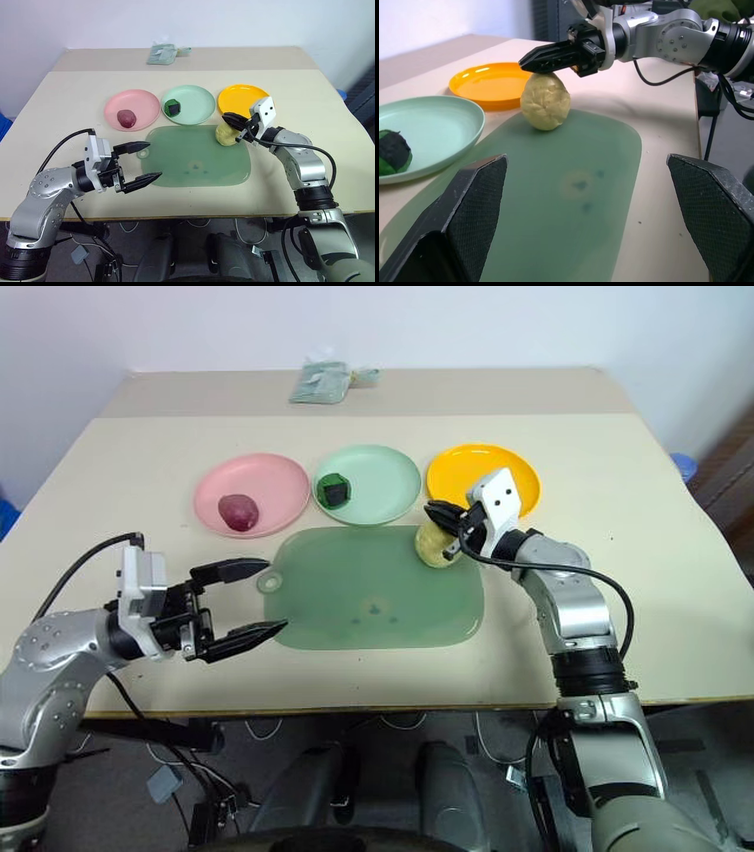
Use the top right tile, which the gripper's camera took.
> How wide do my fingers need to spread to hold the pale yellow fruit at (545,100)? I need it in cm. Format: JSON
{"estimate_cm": 7.0}
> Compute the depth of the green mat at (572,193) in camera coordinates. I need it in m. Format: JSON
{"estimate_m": 0.249}
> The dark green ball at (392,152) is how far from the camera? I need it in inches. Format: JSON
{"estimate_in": 9.7}
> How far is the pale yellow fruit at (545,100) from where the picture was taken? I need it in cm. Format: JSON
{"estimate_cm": 31.2}
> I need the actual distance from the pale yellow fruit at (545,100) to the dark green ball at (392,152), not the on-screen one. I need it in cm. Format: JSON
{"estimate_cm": 18.5}
